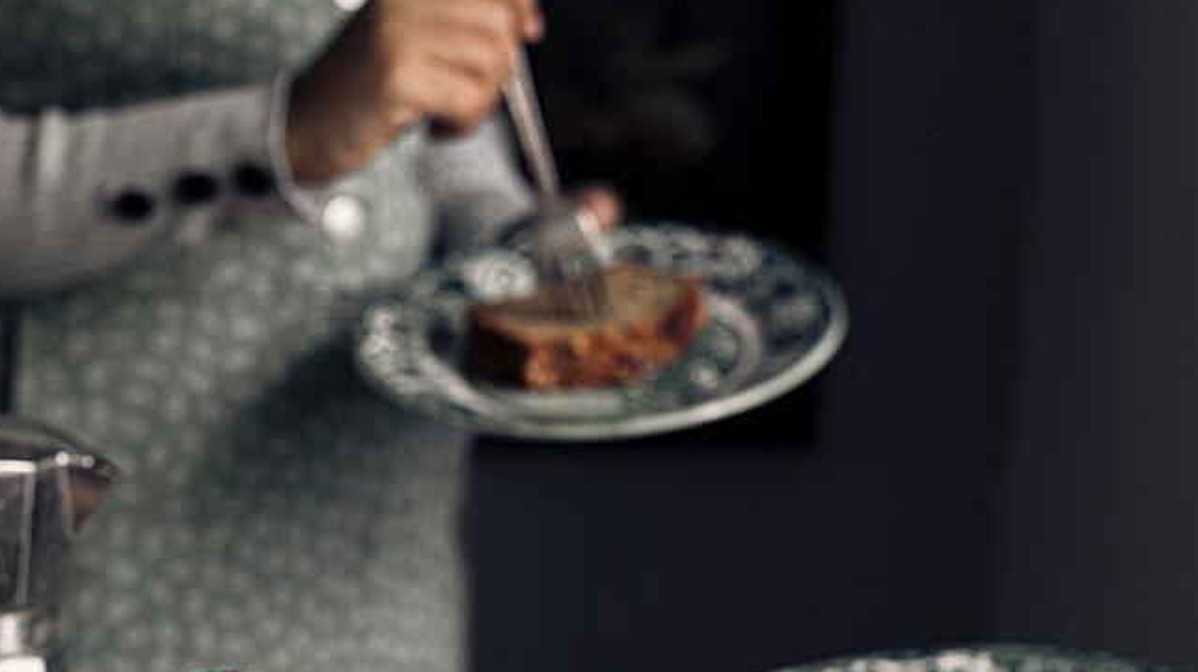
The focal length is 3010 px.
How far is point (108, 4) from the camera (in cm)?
142.0
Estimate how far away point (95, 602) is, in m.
1.485
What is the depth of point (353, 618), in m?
1.541
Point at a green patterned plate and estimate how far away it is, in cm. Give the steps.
Position in the image: (680, 393)
Edge pixels: (356, 362), (848, 321)
Size in the image = sqrt((848 - 356)**2 + (362 - 321)**2) = 494 px
Physical size ~ 23.4 cm
Depth = focal length * physical size / size in the image = 3010 * 23.4 / 494 = 142.6 cm
